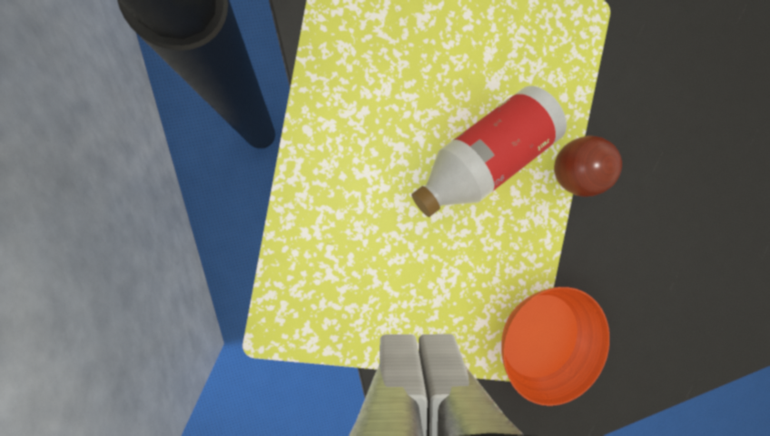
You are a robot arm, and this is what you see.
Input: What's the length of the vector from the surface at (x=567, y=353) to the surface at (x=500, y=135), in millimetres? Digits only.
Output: 291
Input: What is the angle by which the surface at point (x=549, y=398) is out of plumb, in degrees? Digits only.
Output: 20
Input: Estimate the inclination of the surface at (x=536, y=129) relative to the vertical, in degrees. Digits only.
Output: 86
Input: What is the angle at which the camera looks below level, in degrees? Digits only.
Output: 76
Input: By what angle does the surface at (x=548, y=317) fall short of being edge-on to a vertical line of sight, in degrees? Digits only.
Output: 90
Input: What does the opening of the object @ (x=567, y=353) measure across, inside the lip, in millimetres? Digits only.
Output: 134
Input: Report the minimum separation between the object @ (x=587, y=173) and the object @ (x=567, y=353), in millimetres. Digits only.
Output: 103
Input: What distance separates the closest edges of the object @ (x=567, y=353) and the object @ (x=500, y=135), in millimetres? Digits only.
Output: 125
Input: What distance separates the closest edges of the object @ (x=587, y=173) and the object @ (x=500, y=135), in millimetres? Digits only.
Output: 16
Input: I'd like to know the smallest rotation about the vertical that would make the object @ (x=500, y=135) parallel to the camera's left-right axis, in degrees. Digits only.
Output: 36
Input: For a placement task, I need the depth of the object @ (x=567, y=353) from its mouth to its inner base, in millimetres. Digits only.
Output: 32
